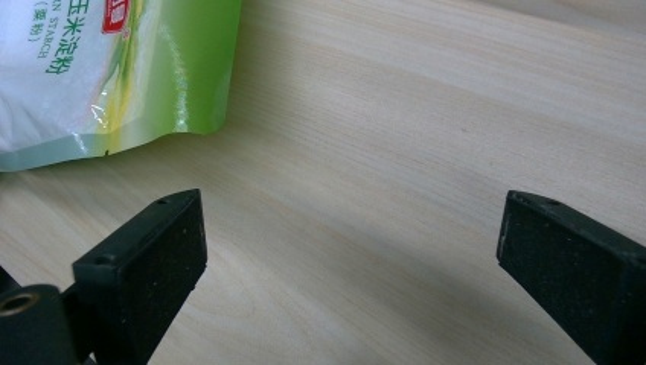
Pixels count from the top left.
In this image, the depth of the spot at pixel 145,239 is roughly 6.7 cm.
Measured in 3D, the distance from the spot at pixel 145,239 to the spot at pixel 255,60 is 13.9 cm.
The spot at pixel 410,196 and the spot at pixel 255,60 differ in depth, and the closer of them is the spot at pixel 410,196.
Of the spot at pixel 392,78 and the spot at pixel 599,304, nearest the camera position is the spot at pixel 599,304.
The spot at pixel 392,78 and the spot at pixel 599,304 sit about 12.1 cm from each other.
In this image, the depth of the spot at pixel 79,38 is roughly 15.6 cm.
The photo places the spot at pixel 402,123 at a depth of 15.0 cm.
